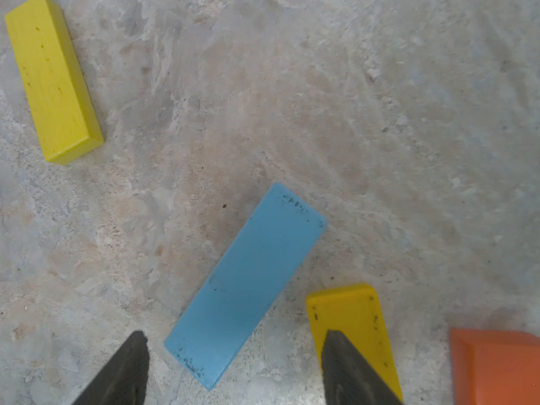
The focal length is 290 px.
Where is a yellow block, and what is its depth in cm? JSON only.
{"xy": [69, 133], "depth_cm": 15.2}
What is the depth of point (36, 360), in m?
0.16
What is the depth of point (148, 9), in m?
0.17
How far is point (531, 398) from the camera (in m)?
0.10
